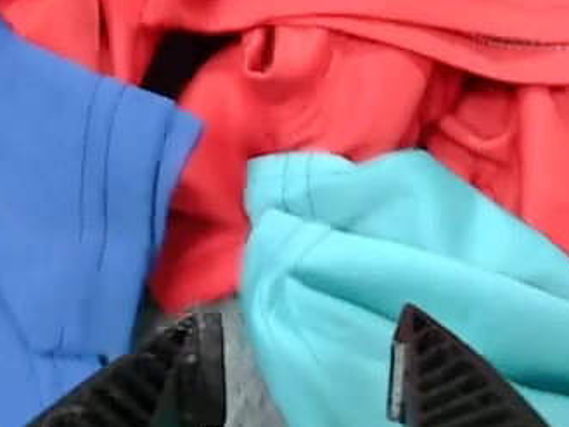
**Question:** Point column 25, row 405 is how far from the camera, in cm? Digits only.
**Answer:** 21.5

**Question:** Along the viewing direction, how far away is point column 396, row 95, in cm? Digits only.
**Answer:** 21.7

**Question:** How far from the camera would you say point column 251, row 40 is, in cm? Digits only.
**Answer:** 21.8

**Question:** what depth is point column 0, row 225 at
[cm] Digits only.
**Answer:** 20.7

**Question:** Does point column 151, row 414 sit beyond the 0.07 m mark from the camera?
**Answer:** Yes.

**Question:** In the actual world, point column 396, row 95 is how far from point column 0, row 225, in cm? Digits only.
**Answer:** 11.3

